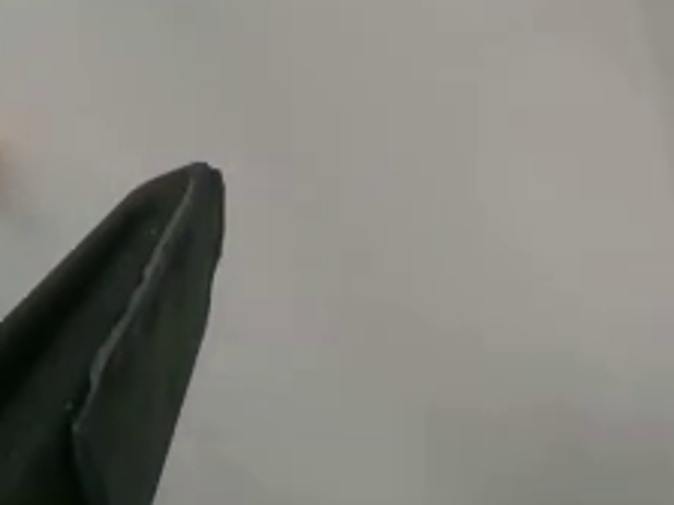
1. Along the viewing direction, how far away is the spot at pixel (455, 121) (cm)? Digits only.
39.8
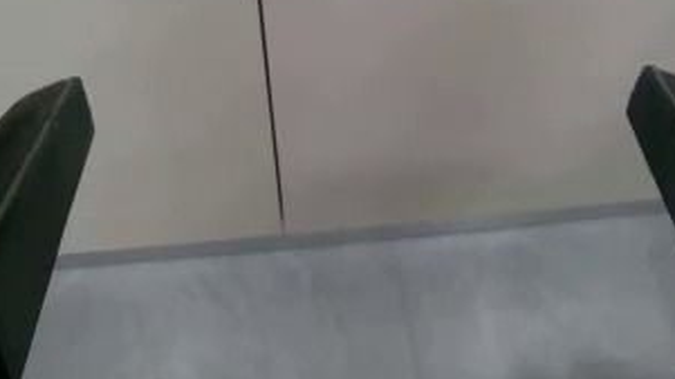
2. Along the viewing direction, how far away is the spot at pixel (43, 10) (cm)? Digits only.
43.5
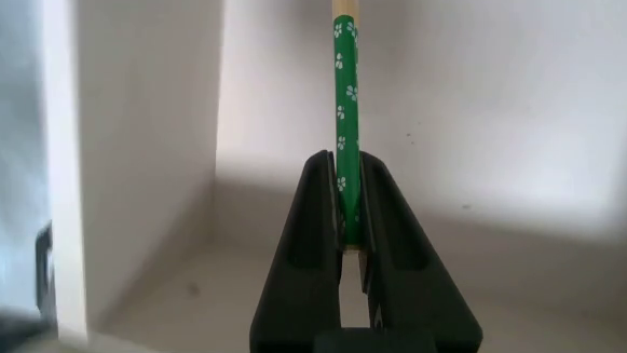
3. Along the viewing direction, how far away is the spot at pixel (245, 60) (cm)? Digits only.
28.7
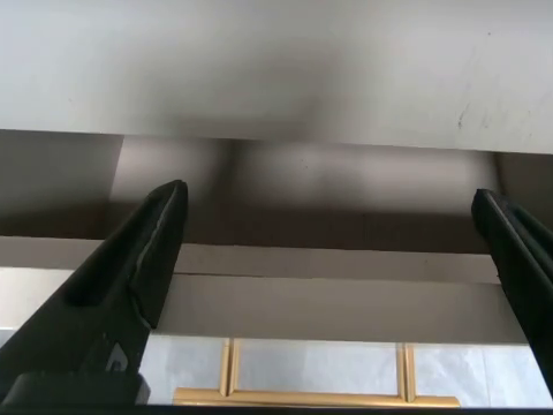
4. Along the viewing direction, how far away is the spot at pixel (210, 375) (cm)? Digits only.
58.3
